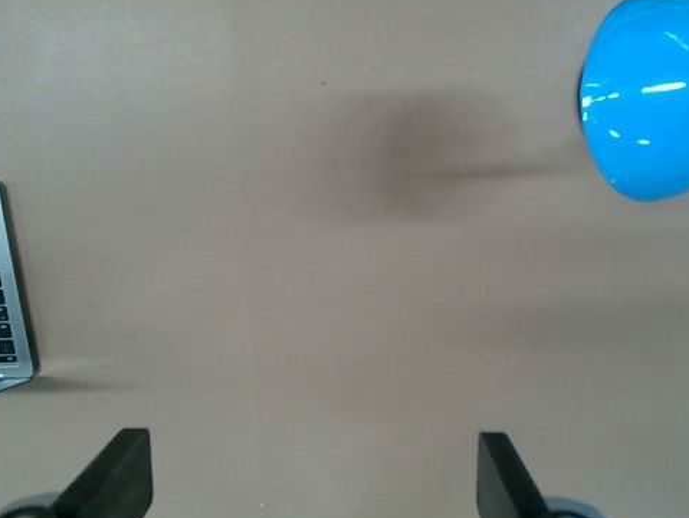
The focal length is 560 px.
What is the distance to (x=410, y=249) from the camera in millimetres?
557

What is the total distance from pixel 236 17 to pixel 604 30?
0.341m

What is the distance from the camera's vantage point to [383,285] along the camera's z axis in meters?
0.567

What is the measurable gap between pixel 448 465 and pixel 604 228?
0.998 feet

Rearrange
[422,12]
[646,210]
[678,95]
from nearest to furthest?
1. [678,95]
2. [422,12]
3. [646,210]

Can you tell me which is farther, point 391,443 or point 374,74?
point 391,443

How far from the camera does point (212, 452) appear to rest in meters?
0.624

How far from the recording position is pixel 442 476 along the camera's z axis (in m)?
0.621

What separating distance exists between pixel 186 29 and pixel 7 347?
0.379m

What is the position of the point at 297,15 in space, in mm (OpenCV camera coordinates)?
(-44, -224, 504)

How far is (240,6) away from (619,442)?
593mm

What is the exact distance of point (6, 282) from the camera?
22.63 inches

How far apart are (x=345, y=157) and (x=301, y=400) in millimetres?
263

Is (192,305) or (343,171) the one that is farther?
(192,305)

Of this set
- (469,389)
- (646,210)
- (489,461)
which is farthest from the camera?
(469,389)

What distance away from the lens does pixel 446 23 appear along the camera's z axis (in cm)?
50.1

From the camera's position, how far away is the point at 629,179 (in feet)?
0.971

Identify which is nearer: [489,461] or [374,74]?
[489,461]

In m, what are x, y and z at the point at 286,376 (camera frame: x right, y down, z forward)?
(-0.061, 0.124, 0.596)

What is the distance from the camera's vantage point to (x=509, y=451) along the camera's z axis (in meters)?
0.134

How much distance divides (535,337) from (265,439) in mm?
311

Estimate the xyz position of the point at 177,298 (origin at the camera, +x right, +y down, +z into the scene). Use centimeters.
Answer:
(-17.2, 4.1, 57.9)

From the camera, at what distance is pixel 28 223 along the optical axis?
0.564 meters
